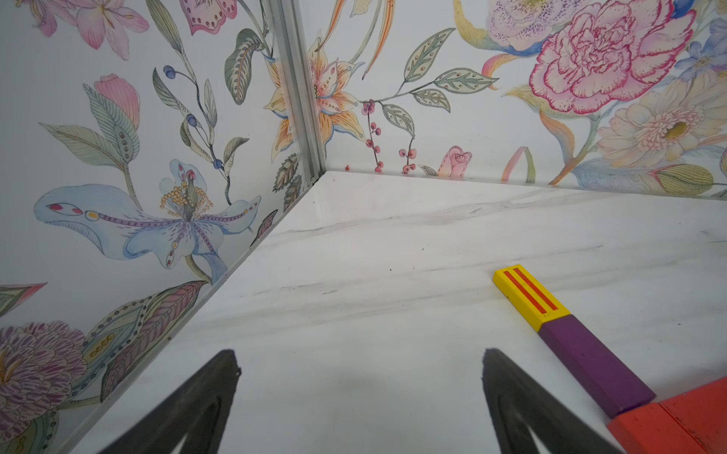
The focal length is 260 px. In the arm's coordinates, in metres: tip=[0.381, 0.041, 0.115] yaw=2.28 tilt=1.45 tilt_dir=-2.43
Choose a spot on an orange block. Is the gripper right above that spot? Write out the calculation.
Orange block: pixel (645, 429)
Where the gripper would land: below the picture
Error right in the picture ≈ 0.155 m
Error up in the picture ≈ 0.007 m
Picture right, in the arm's axes = (cos(yaw), sin(yaw)) = (cos(2.28), sin(2.28)) = (-0.651, 0.759)
Picture up, in the arm's axes = (-sin(yaw), cos(yaw)) = (-0.759, -0.651)
Move = error right × picture right + error up × picture up = 0.155 × (-0.651, 0.759) + 0.007 × (-0.759, -0.651) = (-0.106, 0.113) m
Goal = tip + move = (0.381, 0.041) + (-0.106, 0.113) = (0.275, 0.154) m
Distance to move = √((-0.106)² + 0.113²) = 0.155 m
Lined up (within 0.02 m)? 0.155 ≥ 0.02, so no
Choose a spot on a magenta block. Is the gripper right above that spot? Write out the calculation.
Magenta block: pixel (614, 386)
Where the gripper would land: below the picture
Error right in the picture ≈ 0.156 m
Error up in the picture ≈ 0.028 m
Picture right, in the arm's axes = (cos(yaw), sin(yaw)) = (cos(2.28), sin(2.28)) = (-0.651, 0.759)
Picture up, in the arm's axes = (-sin(yaw), cos(yaw)) = (-0.759, -0.651)
Move = error right × picture right + error up × picture up = 0.156 × (-0.651, 0.759) + 0.028 × (-0.759, -0.651) = (-0.123, 0.100) m
Goal = tip + move = (0.381, 0.041) + (-0.123, 0.100) = (0.258, 0.141) m
Distance to move = √((-0.123)² + 0.100²) = 0.159 m
Lined up (within 0.02 m)? 0.159 ≥ 0.02, so no
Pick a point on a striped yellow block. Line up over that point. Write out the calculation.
Striped yellow block: pixel (534, 301)
Where the gripper would land: below the picture
Error right in the picture ≈ 0.142 m
Error up in the picture ≈ 0.093 m
Picture right, in the arm's axes = (cos(yaw), sin(yaw)) = (cos(2.28), sin(2.28)) = (-0.651, 0.759)
Picture up, in the arm's axes = (-sin(yaw), cos(yaw)) = (-0.759, -0.651)
Move = error right × picture right + error up × picture up = 0.142 × (-0.651, 0.759) + 0.093 × (-0.759, -0.651) = (-0.163, 0.047) m
Goal = tip + move = (0.381, 0.041) + (-0.163, 0.047) = (0.218, 0.088) m
Distance to move = √((-0.163)² + 0.047²) = 0.170 m
Lined up already (within 0.02 m)? 0.170 ≥ 0.02, so no
